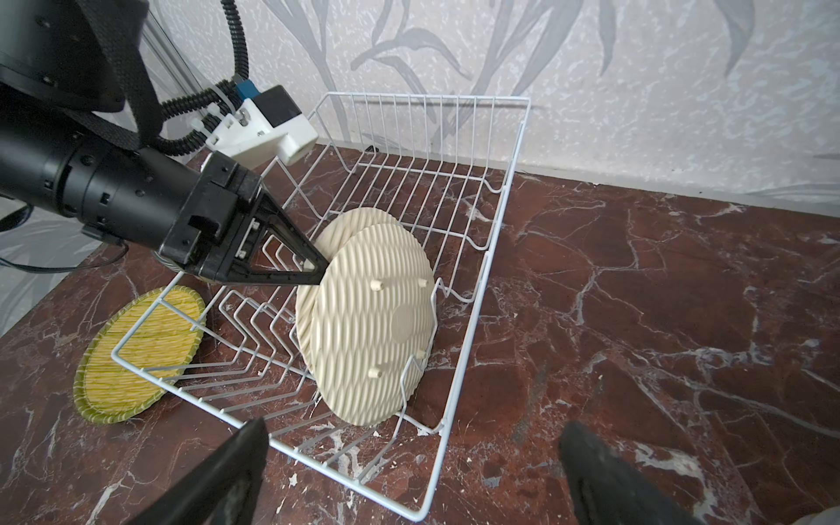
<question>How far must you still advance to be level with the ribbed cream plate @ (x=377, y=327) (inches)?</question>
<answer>5.7 inches.</answer>
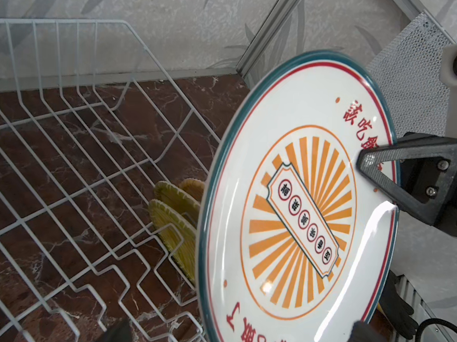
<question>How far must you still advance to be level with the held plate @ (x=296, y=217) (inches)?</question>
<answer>3.2 inches.</answer>
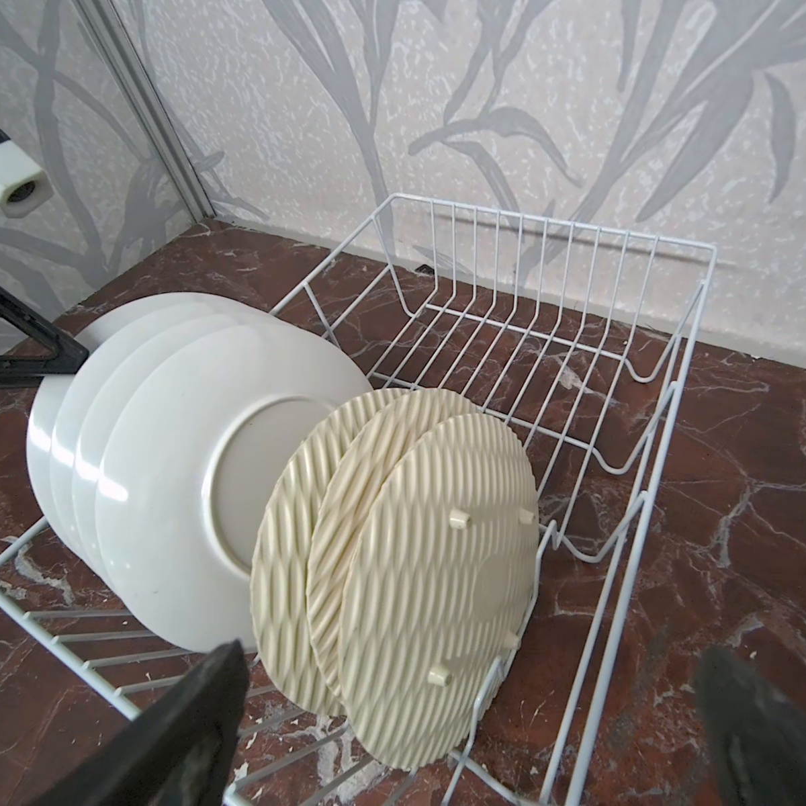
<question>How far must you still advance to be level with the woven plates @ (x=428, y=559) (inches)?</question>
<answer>3.7 inches.</answer>
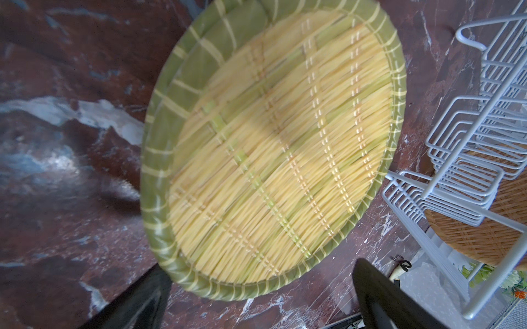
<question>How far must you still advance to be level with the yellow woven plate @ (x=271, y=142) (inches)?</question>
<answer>1.4 inches.</answer>
